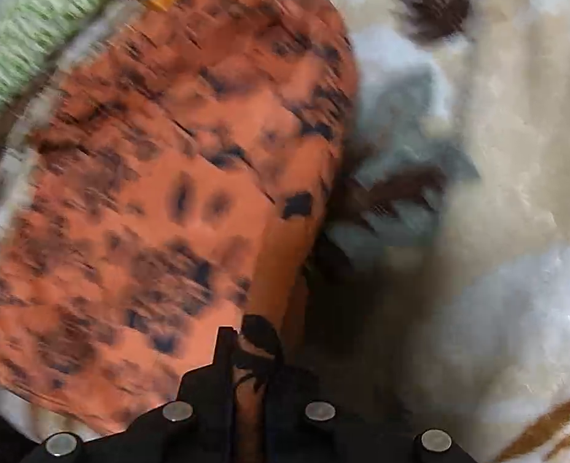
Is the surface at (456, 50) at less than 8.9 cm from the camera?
No.
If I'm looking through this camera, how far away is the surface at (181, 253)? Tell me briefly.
22.0 cm from the camera.
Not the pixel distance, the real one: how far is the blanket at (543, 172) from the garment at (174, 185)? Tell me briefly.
About 21.2 cm, straight-line.
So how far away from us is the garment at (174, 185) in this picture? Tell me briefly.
I'd estimate 24.1 cm.
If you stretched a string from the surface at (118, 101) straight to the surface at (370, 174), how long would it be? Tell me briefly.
About 29.4 cm.
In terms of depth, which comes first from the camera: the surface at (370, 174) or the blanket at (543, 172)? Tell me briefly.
The blanket at (543, 172) is nearer the lens.
